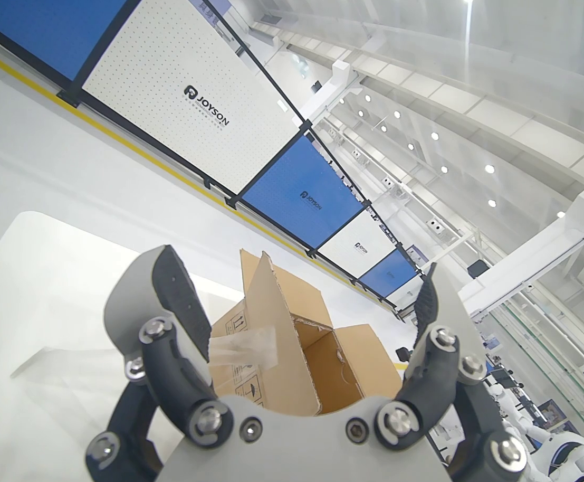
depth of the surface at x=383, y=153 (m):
7.2
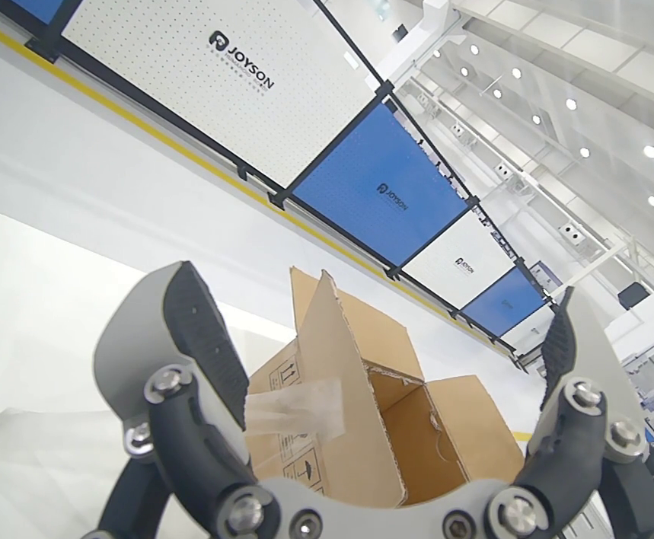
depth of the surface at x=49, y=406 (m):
0.4
